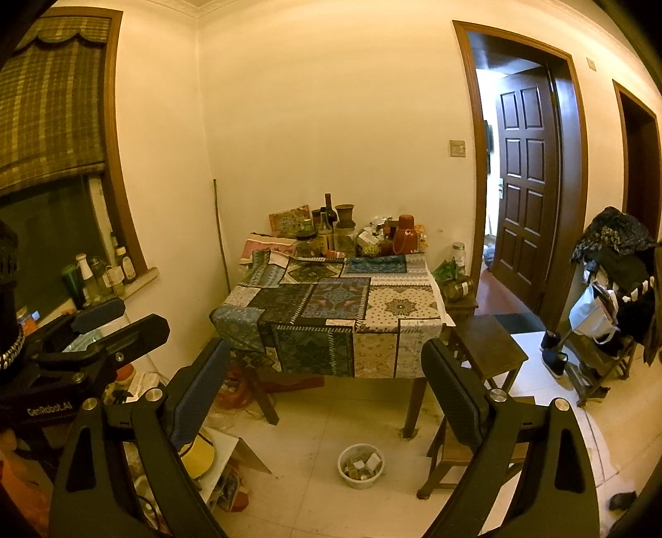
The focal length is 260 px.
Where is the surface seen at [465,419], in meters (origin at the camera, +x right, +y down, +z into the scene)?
(0.052, 0.054, 0.072)

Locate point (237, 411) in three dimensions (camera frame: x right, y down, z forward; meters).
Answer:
(-0.470, 0.750, 1.173)

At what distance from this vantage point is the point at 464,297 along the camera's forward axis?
114.0 cm

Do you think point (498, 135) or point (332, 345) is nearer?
point (332, 345)

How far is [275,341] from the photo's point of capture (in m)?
0.775

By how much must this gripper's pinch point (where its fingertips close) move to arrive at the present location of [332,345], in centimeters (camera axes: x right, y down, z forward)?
(2.4, 17.8, 60.5)

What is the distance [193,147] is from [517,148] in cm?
232.1

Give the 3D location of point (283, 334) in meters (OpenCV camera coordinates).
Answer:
(-0.126, 0.187, 0.757)

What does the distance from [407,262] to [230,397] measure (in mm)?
1074

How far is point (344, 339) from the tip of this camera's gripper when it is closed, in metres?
0.608

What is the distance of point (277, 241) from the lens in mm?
1183

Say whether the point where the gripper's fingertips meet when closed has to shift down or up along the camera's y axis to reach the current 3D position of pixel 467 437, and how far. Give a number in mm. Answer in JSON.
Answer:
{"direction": "down", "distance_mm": 24}

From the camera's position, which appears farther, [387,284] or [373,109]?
[373,109]

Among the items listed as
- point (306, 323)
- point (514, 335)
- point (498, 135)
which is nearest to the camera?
point (306, 323)

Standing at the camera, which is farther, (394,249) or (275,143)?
(275,143)

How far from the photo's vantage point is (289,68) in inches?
39.56

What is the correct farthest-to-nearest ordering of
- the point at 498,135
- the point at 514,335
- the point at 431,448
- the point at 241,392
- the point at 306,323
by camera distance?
the point at 498,135 → the point at 514,335 → the point at 241,392 → the point at 431,448 → the point at 306,323

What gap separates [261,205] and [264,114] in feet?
1.722

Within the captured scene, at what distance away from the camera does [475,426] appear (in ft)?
0.213

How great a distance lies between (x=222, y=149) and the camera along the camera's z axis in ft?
4.172

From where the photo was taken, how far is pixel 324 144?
1.171 m

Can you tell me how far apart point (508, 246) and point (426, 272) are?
158.1cm

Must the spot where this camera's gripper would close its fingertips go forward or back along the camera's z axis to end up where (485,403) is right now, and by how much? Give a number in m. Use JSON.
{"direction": "back", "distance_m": 0.059}

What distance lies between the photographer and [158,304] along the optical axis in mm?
1038

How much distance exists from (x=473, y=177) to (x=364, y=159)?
57.6cm

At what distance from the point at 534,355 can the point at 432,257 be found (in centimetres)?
98.2

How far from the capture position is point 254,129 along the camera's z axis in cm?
119.4
